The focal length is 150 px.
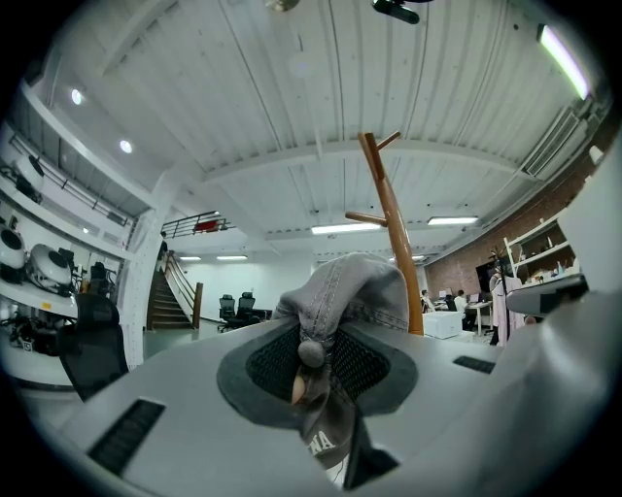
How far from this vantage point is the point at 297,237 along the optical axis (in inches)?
131.88

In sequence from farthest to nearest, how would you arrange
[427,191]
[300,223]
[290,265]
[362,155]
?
1. [290,265]
2. [300,223]
3. [427,191]
4. [362,155]

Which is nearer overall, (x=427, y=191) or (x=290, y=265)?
(x=427, y=191)

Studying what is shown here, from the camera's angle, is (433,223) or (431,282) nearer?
(433,223)

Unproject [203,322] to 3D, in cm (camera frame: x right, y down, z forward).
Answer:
(-330.4, 228.6, 353.0)

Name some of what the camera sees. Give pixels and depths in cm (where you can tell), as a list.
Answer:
- stand [394,234]: 23.8 cm
- cap [345,292]

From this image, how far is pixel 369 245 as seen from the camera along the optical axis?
13.674 feet

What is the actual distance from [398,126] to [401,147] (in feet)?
0.745

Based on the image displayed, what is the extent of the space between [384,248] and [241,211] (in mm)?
4172

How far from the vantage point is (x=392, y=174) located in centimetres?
176.4

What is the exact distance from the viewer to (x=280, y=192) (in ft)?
7.148

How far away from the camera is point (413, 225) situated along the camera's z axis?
292.0cm

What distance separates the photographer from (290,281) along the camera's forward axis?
161.18 inches

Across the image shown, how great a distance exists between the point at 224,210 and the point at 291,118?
5.785 feet

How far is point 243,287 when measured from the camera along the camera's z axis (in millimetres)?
4161

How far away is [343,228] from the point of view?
241.9cm

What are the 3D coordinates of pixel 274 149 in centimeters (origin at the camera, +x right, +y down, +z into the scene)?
(-44.4, -112.8, 148.0)

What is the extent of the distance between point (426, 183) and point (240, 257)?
4823 mm
